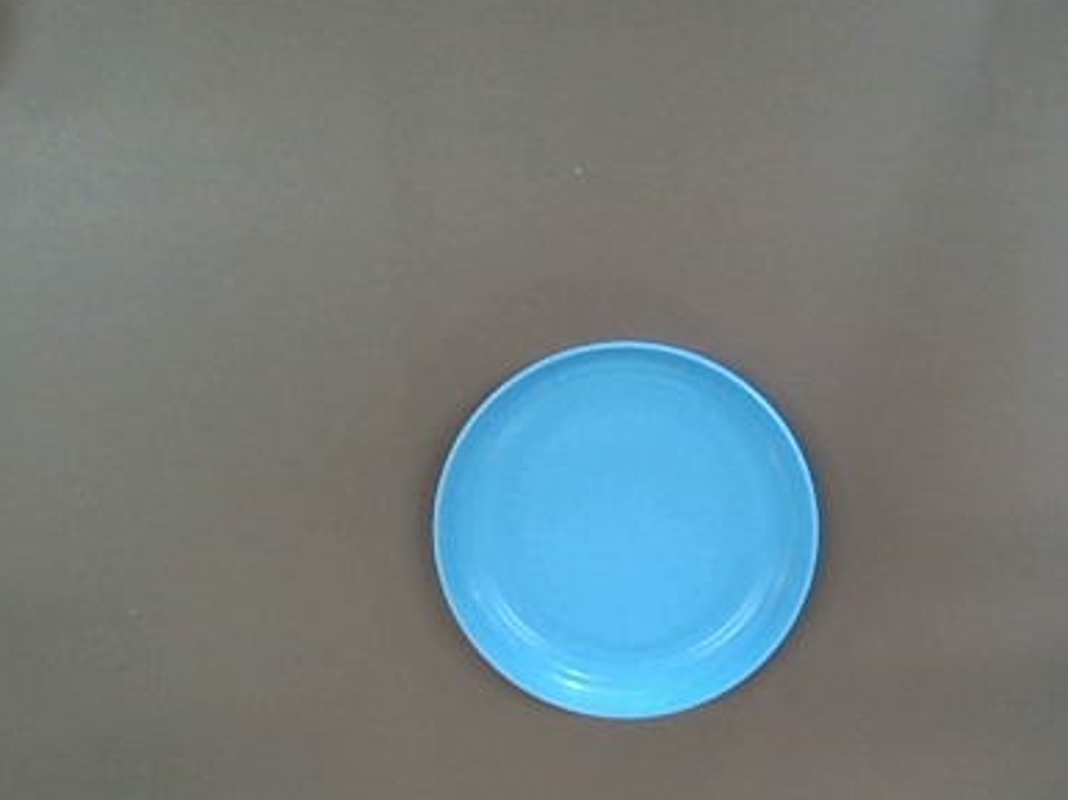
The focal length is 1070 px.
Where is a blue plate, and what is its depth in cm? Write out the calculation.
Pixel: (623, 494)
Edge pixels: (435, 531), (817, 531)
Apparent span = 817 - 435 = 382 px
True span: about 20.1 cm
Distance from the camera = focal length * true span / apparent span = 1070 * 20.1 / 382 = 56.3 cm
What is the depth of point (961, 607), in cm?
59.4
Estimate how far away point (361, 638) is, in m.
0.59
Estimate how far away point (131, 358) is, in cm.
56.2
